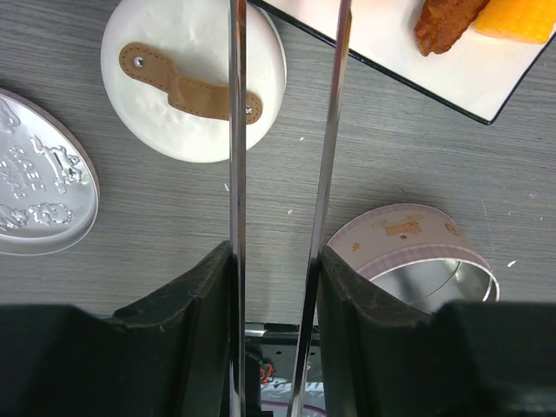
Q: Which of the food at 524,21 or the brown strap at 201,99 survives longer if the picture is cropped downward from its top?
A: the brown strap
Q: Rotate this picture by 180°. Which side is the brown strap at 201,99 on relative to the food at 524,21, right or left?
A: right
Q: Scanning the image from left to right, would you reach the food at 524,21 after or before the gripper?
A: after
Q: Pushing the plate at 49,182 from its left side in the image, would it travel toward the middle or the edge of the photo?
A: the middle
